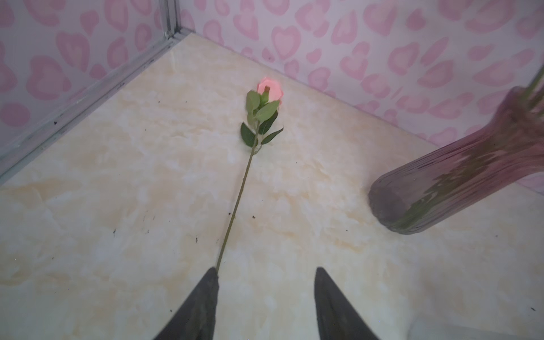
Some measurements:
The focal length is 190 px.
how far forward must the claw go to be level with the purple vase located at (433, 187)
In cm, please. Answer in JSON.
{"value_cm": 16.2}
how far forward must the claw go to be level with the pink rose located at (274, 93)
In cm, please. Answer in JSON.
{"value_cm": 34.0}
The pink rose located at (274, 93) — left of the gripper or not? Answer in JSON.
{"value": false}
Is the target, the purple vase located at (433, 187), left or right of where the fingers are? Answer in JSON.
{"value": "right"}
